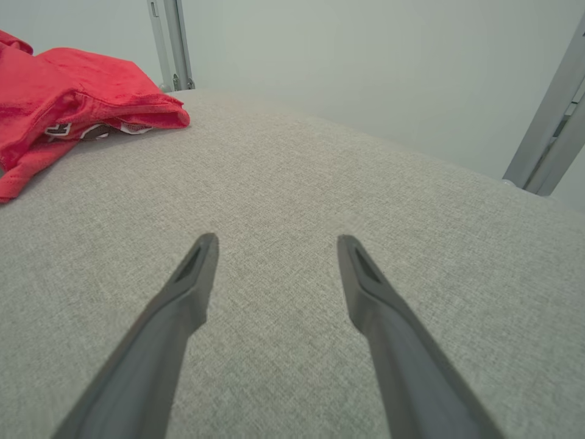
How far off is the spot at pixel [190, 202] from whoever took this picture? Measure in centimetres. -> 22.7 centimetres
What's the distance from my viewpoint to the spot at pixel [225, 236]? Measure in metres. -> 0.198 metres
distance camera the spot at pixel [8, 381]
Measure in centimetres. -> 12.8 centimetres
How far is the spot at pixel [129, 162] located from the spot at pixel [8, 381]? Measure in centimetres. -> 19.8 centimetres
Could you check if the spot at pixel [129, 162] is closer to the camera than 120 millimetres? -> nope
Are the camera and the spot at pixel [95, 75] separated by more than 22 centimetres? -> yep
